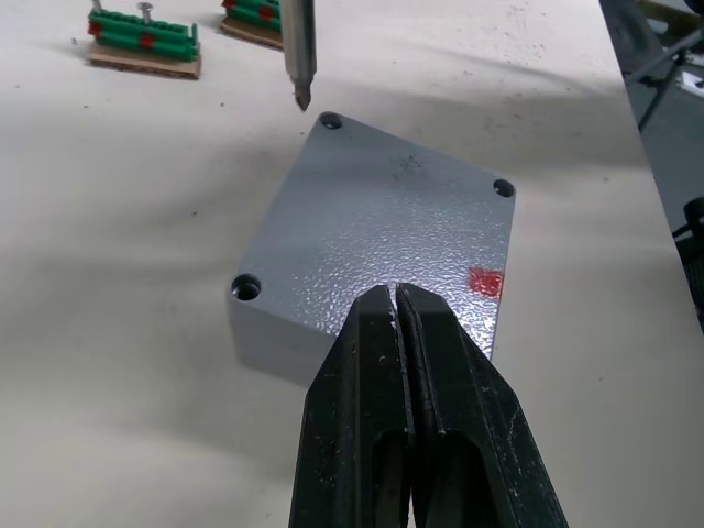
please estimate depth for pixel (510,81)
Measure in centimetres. Roughly 27.1 cm
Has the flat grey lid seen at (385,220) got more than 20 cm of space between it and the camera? No
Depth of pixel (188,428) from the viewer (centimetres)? Roughly 14.1 cm
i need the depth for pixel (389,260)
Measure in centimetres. Roughly 12.3 cm
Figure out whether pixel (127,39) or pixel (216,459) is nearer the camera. Pixel (216,459)
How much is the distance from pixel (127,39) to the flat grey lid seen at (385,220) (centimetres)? Roughly 16.9 cm
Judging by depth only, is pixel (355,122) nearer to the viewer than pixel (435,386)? No
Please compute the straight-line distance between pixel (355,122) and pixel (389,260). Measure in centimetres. Roughly 5.4 cm
